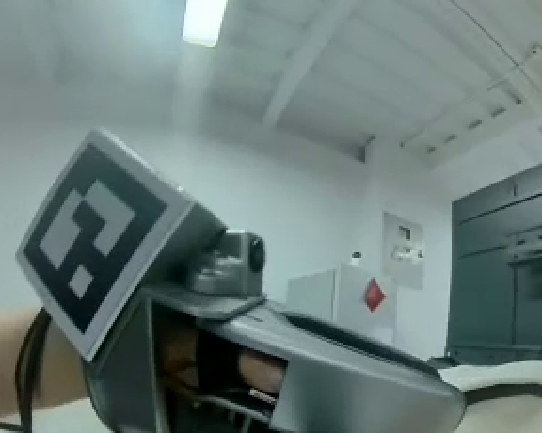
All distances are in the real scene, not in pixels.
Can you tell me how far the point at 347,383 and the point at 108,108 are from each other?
9.943ft

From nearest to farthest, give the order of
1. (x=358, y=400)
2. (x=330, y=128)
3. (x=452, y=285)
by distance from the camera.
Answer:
1. (x=358, y=400)
2. (x=452, y=285)
3. (x=330, y=128)

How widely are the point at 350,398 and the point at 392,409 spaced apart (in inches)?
0.75

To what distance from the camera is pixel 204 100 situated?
9.245 feet

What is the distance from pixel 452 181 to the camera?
3233mm

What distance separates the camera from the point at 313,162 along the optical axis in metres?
2.921

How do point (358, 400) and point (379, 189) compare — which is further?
point (379, 189)

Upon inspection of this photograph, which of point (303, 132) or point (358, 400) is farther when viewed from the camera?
point (303, 132)

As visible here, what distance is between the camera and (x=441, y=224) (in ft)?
9.575

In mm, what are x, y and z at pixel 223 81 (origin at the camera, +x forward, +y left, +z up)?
(2722, 452, 1228)

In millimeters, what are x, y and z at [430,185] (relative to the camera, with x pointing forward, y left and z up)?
(3081, -1789, 455)

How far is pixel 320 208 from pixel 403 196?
94.1 cm

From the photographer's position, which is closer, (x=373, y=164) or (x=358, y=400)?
(x=358, y=400)

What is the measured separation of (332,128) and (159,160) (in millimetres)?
1743

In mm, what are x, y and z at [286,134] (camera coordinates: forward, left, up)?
(2959, -142, 811)

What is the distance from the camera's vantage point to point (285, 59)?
2.456 m

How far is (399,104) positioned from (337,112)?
1.972ft

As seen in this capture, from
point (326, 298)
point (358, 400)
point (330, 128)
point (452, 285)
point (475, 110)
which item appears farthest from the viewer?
point (330, 128)

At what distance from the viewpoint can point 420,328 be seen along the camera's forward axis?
2397mm

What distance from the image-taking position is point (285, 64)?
2.508 meters

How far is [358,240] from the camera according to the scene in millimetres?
2735

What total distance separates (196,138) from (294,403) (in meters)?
2.753

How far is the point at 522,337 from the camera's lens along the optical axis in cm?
63.9
